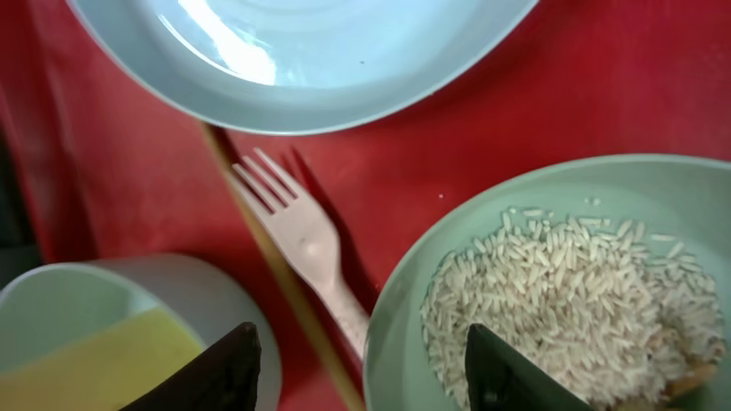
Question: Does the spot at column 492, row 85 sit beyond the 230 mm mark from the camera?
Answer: No.

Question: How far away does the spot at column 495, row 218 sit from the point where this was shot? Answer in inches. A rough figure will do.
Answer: Close to 5 in.

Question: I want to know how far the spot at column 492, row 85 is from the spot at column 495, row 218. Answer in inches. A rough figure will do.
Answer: My estimate is 2 in.

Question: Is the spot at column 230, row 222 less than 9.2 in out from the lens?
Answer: Yes.

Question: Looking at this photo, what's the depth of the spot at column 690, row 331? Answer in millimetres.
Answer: Depth: 120 mm.

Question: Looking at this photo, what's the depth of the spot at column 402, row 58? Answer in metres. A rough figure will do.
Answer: It's roughly 0.12 m from the lens.

